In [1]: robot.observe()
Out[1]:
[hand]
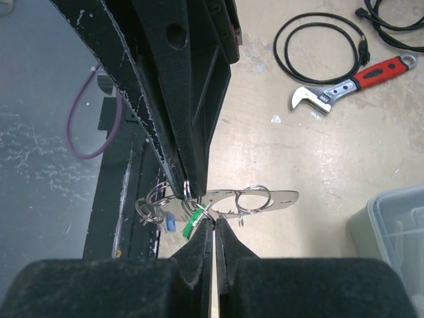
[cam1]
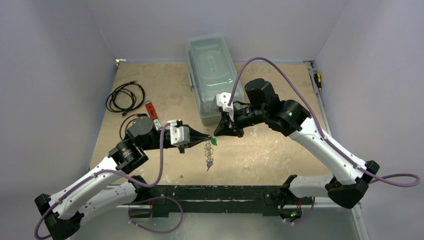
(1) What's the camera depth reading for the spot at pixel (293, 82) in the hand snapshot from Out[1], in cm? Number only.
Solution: 52.7
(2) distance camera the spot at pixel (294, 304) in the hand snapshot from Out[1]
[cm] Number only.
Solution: 3.0
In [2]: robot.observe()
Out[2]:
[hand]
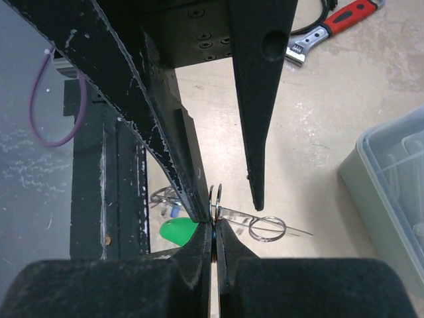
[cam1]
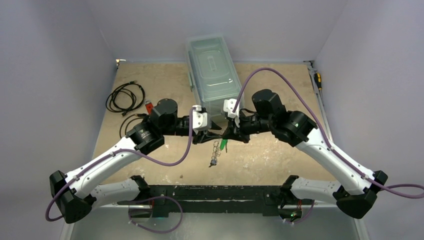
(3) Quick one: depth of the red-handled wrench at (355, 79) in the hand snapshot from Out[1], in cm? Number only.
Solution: 50.7
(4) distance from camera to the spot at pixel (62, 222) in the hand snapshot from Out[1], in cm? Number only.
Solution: 45.5
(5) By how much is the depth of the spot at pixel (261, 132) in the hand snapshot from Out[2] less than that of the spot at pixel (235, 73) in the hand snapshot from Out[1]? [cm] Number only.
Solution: 43.3
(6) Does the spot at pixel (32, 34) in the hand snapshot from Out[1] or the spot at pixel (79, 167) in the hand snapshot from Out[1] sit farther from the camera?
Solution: spot at pixel (32, 34) in the hand snapshot from Out[1]
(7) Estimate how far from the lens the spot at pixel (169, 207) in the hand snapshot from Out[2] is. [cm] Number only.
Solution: 42.6
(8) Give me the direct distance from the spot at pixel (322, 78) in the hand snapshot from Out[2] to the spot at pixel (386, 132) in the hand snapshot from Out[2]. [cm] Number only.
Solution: 20.3
